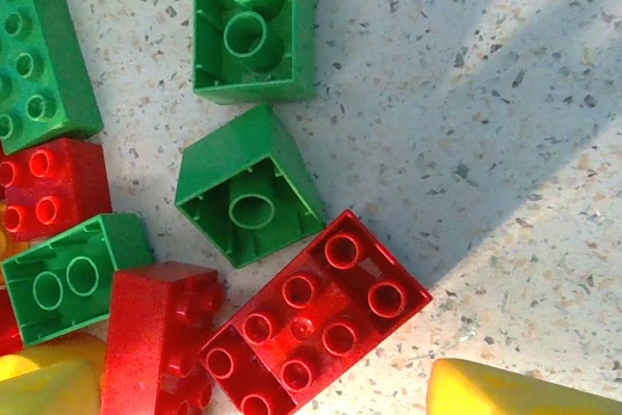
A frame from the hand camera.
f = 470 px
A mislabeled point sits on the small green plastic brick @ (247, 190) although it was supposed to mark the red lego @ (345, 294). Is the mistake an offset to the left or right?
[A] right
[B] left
B
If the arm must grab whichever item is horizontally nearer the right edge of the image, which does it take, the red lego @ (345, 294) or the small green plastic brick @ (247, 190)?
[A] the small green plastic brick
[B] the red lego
B
